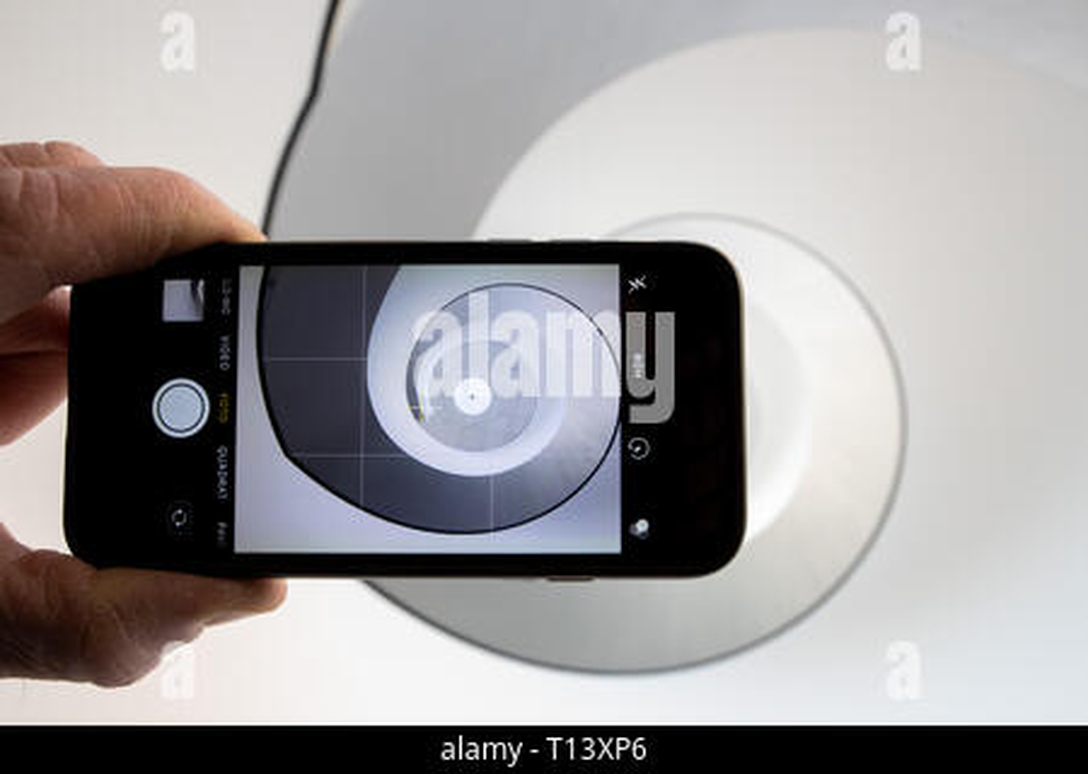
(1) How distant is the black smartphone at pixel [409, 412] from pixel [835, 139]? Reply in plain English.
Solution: Approximately 6.0 inches.
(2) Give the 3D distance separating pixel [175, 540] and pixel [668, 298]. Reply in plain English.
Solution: approx 4.4 inches
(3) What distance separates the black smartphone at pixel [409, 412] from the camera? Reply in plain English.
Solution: Its depth is about 12.6 inches.
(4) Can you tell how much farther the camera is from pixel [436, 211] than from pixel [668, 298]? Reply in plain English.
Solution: 3.1 inches farther.
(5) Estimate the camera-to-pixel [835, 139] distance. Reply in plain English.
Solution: Estimated at 15.9 inches.
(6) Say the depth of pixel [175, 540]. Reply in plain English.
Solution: About 12.0 inches from the camera.
